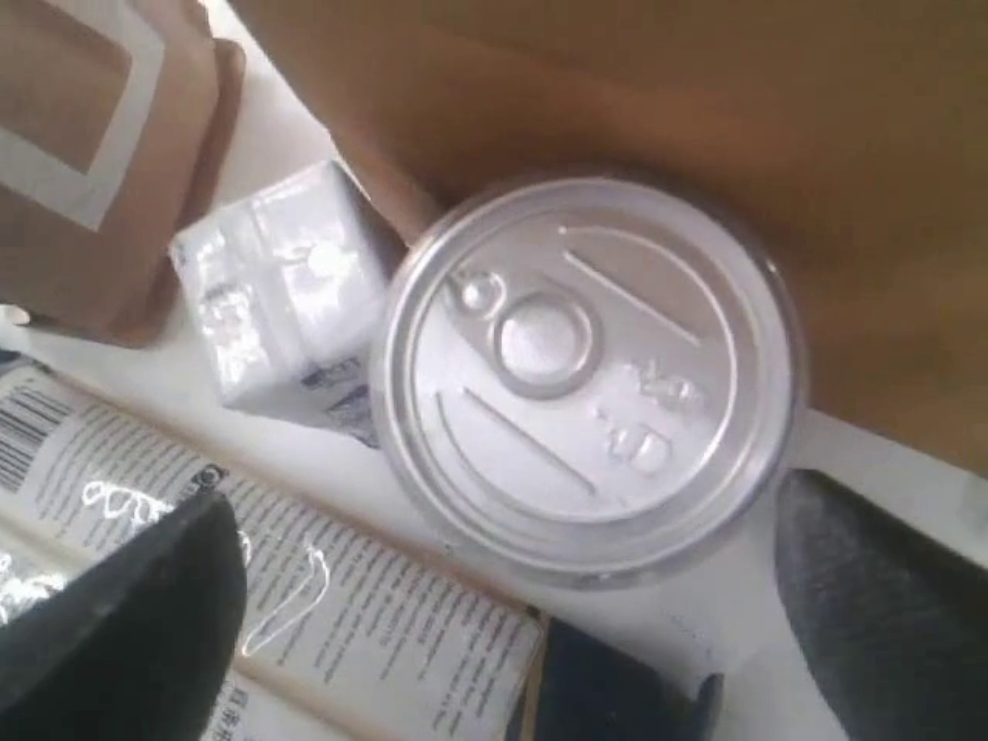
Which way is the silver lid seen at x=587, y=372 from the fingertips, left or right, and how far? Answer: right by 0.015 meters
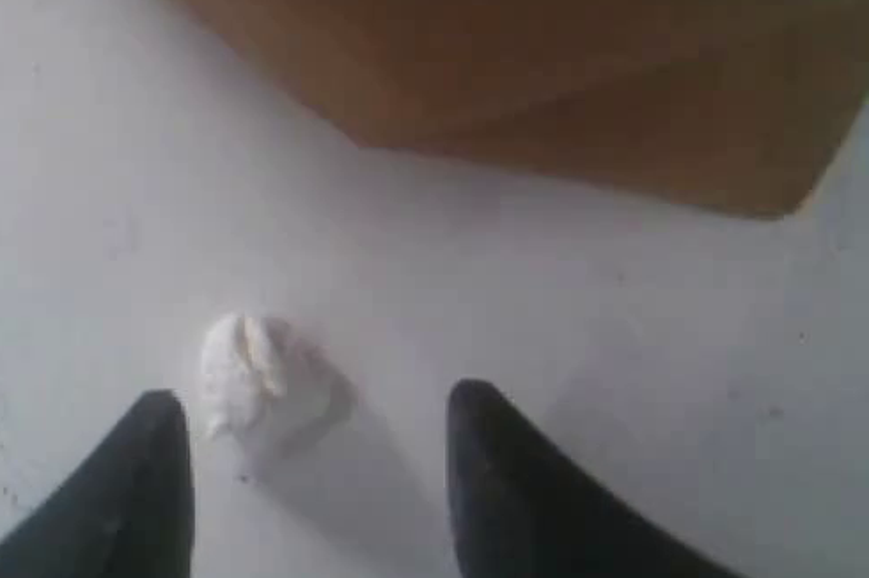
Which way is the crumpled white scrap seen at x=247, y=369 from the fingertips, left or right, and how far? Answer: left by 0.016 meters
